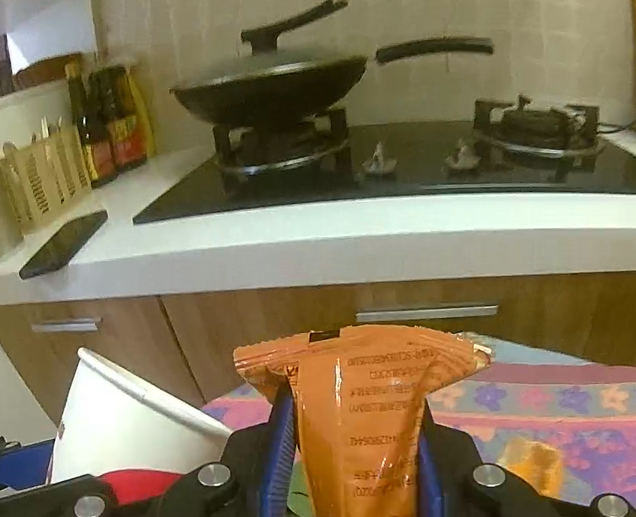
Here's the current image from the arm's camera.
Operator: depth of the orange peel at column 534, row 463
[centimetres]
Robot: 21.4 cm.
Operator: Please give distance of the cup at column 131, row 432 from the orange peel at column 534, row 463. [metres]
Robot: 0.232 m.
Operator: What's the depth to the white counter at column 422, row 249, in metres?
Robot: 0.369 m.
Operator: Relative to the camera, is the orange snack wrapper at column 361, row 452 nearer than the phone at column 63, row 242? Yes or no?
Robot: Yes.
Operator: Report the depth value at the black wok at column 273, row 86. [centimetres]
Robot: 52.6 cm.
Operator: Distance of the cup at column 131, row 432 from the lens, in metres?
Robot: 0.112 m.
